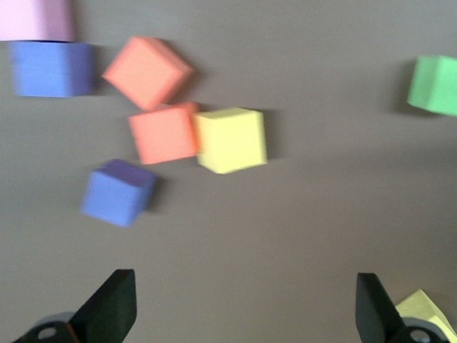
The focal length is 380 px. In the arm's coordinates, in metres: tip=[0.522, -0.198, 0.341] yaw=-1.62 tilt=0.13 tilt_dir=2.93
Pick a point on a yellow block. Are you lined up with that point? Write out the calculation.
Yellow block: pixel (231, 133)
Going straight down, the gripper lands at: (267, 141)
Gap right in the image ≈ -0.038 m
Gap up in the image ≈ 0.025 m
Image right, in the arm's axes = (cos(yaw), sin(yaw)) = (cos(-1.62), sin(-1.62)) = (-0.049, -0.999)
Image up, in the arm's axes = (-sin(yaw), cos(yaw)) = (0.999, -0.049)
Move = gap right · image right + gap up · image up = -0.038 · (-0.049, -0.999) + 0.025 · (0.999, -0.049) = (0.027, 0.037) m
New position = tip + move = (0.522, -0.198) + (0.027, 0.037) = (0.549, -0.161) m
Distance to move = √(0.027² + 0.037²) = 0.046 m
Lined up (within 0.02 m)? 0.046 ≥ 0.02, so no
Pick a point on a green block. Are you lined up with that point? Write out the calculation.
Green block: pixel (448, 86)
Going straight down, the gripper lands at: (267, 141)
Gap right in the image ≈ 0.209 m
Gap up in the image ≈ 0.071 m
Image right, in the arm's axes = (cos(yaw), sin(yaw)) = (cos(-1.62), sin(-1.62)) = (-0.049, -0.999)
Image up, in the arm's axes = (-sin(yaw), cos(yaw)) = (0.999, -0.049)
Move = gap right · image right + gap up · image up = 0.209 · (-0.049, -0.999) + 0.071 · (0.999, -0.049) = (0.061, -0.212) m
New position = tip + move = (0.522, -0.198) + (0.061, -0.212) = (0.583, -0.410) m
Distance to move = √(0.061² + (-0.212)²) = 0.221 m
Lined up (within 0.02 m)? 0.221 ≥ 0.02, so no
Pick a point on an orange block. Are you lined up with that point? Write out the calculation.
Orange block: pixel (165, 133)
Going straight down, the gripper lands at: (267, 141)
Gap right in the image ≈ -0.119 m
Gap up in the image ≈ 0.024 m
Image right, in the arm's axes = (cos(yaw), sin(yaw)) = (cos(-1.62), sin(-1.62)) = (-0.049, -0.999)
Image up, in the arm's axes = (-sin(yaw), cos(yaw)) = (0.999, -0.049)
Move = gap right · image right + gap up · image up = -0.119 · (-0.049, -0.999) + 0.024 · (0.999, -0.049) = (0.030, 0.118) m
New position = tip + move = (0.522, -0.198) + (0.030, 0.118) = (0.552, -0.080) m
Distance to move = √(0.030² + 0.118²) = 0.122 m
Lined up (within 0.02 m)? 0.122 ≥ 0.02, so no
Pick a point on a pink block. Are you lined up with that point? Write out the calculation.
Pink block: pixel (16, 10)
Going straight down, the gripper lands at: (267, 141)
Gap right in the image ≈ -0.273 m
Gap up in the image ≈ 0.167 m
Image right, in the arm's axes = (cos(yaw), sin(yaw)) = (cos(-1.62), sin(-1.62)) = (-0.049, -0.999)
Image up, in the arm's axes = (-sin(yaw), cos(yaw)) = (0.999, -0.049)
Move = gap right · image right + gap up · image up = -0.273 · (-0.049, -0.999) + 0.167 · (0.999, -0.049) = (0.180, 0.265) m
New position = tip + move = (0.522, -0.198) + (0.180, 0.265) = (0.702, 0.067) m
Distance to move = √(0.180² + 0.265²) = 0.320 m
Lined up (within 0.02 m)? 0.320 ≥ 0.02, so no
